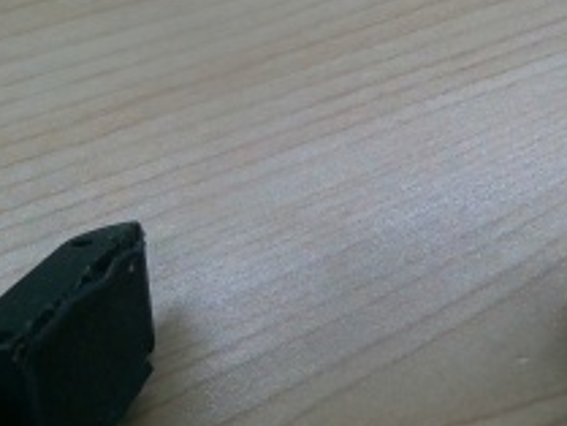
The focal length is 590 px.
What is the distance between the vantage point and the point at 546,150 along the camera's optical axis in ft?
0.391

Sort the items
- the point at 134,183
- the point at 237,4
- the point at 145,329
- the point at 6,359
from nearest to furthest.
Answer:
the point at 6,359 < the point at 145,329 < the point at 134,183 < the point at 237,4

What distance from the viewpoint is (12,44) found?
0.141m

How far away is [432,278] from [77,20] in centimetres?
10.3

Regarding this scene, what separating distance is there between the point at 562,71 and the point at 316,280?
0.075 metres

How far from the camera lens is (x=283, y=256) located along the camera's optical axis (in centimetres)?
11.1

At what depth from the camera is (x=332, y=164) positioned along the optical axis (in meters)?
0.120

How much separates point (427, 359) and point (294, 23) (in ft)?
0.276

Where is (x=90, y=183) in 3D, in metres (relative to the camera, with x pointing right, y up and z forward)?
(-0.038, 0.006, 0.121)

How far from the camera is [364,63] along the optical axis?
0.133 metres

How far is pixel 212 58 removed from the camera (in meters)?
0.136

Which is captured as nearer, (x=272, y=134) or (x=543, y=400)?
(x=543, y=400)

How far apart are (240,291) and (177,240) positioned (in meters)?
0.016

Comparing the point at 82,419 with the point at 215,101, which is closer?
the point at 82,419

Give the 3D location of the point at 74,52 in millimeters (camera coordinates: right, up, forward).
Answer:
(-48, 37, 139)

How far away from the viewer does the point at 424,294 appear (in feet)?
0.346

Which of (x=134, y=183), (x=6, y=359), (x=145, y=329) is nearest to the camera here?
(x=6, y=359)

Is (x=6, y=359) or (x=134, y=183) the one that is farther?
(x=134, y=183)

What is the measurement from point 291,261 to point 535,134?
5.9cm

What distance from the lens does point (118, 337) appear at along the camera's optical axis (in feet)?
0.264

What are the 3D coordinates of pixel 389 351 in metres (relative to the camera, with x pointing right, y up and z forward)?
(0.018, -0.024, 0.101)

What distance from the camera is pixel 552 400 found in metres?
0.095
